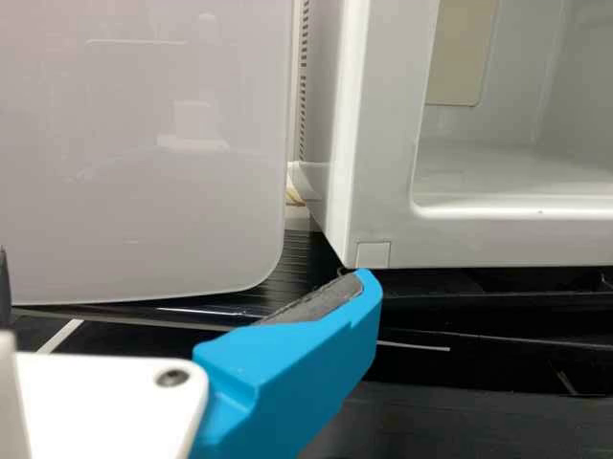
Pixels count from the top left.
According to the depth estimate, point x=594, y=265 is 270 millimetres from the camera.
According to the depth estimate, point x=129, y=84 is 231 millimetres from the camera.
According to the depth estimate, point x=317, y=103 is 292 millimetres from the camera.
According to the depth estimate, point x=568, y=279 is 281 millimetres from the camera.
